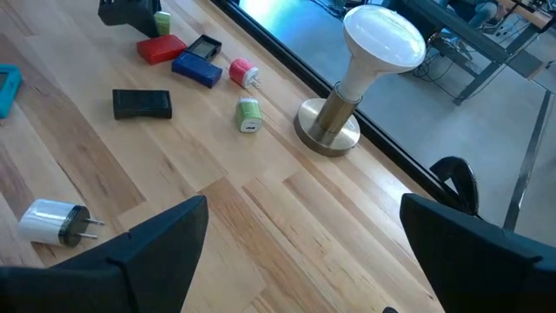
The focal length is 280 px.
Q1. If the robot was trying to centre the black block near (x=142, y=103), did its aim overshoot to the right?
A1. Yes

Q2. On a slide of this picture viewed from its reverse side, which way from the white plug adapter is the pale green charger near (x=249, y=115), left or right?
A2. Left

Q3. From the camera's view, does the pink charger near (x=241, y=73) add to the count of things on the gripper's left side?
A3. Yes

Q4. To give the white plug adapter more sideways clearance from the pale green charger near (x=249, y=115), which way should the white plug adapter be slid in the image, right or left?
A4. Left

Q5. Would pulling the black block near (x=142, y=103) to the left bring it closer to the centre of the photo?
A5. No

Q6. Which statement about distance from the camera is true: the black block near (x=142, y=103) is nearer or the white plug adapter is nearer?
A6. The white plug adapter is nearer

